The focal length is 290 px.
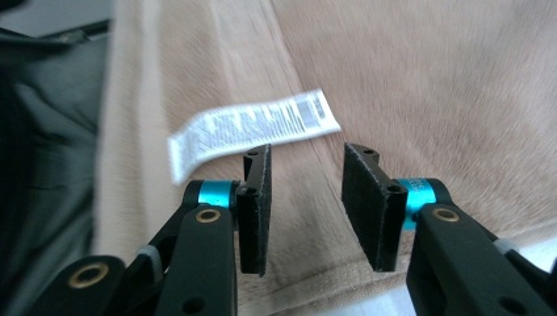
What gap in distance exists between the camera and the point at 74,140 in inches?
11.02

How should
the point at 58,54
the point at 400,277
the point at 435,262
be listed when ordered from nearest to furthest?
the point at 435,262 → the point at 400,277 → the point at 58,54

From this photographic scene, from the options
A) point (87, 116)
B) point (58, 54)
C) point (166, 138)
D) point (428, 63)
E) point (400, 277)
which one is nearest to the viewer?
point (400, 277)

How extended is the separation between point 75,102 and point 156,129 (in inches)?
6.91

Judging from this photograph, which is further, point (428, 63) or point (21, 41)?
point (21, 41)

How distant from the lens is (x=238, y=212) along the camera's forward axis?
0.076 m

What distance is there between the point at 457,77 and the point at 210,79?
0.590 ft

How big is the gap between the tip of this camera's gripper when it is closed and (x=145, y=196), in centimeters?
10.5

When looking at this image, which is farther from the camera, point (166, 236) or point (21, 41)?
point (21, 41)

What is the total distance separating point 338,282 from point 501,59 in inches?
7.76

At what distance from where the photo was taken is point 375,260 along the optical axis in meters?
0.080

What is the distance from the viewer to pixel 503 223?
0.161m

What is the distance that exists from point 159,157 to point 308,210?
0.099 metres

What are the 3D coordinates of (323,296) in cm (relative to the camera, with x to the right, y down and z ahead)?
(2.4, 7.3, 15.0)

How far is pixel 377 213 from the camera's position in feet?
0.254

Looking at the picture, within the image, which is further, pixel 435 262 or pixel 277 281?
pixel 277 281

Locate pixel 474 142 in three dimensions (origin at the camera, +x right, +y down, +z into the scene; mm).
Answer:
(128, -10, 184)

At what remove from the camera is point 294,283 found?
0.507 feet

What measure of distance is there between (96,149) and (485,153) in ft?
1.069

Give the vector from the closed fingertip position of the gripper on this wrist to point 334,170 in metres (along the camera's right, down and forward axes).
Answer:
(0.027, 0.002, 0.072)

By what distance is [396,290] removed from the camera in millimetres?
144

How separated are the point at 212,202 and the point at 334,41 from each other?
0.192 m

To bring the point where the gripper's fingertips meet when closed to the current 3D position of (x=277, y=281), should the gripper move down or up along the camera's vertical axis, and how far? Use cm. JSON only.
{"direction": "down", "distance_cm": 6.1}

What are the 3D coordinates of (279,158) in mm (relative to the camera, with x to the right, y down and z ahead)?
(1, 1, 186)

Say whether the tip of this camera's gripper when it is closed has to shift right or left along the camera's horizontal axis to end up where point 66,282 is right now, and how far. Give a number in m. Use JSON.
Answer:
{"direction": "left", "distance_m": 0.048}

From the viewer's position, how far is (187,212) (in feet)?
0.250

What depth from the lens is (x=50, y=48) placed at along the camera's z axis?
346 mm
